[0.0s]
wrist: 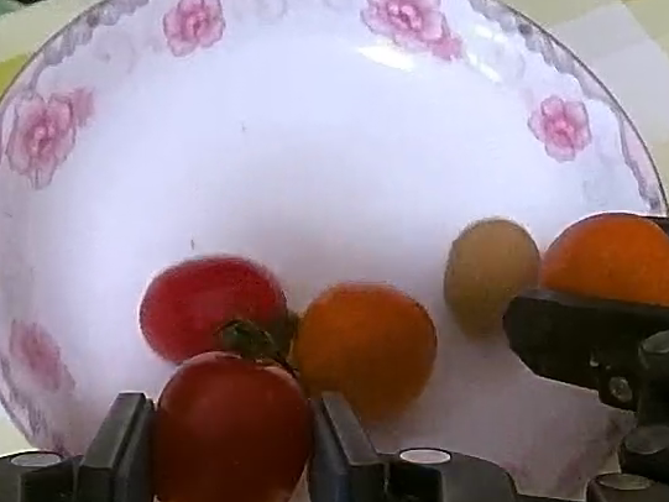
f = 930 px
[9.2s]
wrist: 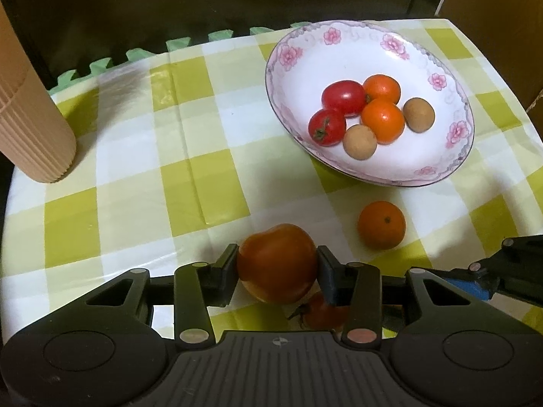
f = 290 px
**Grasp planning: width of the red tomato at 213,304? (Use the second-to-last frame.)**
approx. 1.9 cm

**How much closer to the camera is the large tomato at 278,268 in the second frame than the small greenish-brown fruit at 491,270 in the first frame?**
9.6 cm

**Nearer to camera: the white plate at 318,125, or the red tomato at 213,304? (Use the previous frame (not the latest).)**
the red tomato

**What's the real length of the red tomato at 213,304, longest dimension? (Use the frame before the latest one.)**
approx. 3.4 cm

